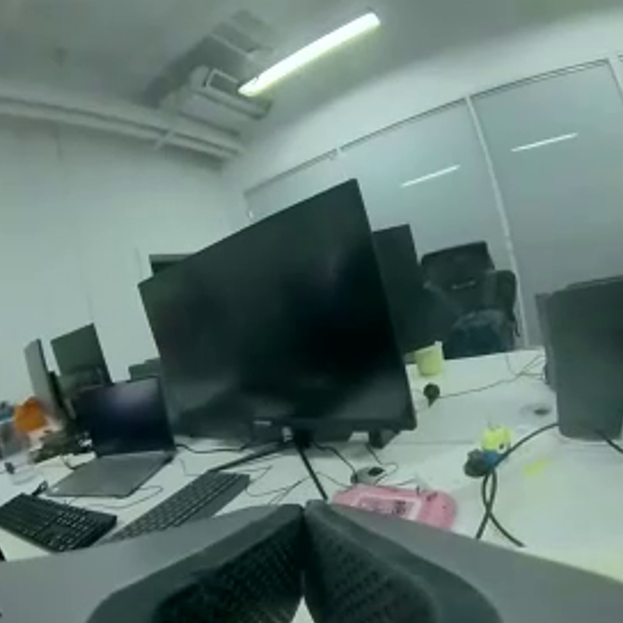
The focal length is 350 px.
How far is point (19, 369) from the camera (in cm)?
207.4
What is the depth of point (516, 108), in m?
2.339
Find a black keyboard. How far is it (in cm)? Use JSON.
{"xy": [49, 525], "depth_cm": 57.8}
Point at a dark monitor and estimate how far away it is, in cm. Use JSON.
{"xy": [273, 326], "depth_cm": 61.1}
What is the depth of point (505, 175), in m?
2.517
